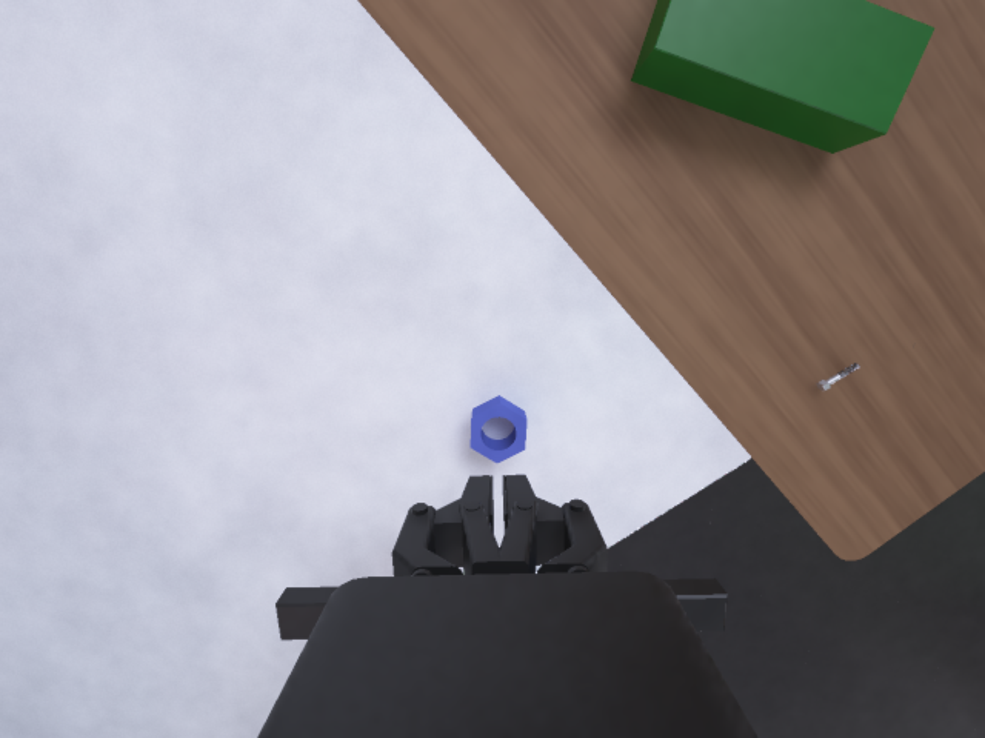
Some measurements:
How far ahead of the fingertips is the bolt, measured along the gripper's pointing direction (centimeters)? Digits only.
6.0
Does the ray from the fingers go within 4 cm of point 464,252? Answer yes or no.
No
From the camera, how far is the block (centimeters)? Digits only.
15.1
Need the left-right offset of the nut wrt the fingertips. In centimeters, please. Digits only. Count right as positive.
0.3
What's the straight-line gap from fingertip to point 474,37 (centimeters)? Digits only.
18.1
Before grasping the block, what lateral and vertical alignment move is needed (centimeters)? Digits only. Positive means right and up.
[10.5, 15.0]
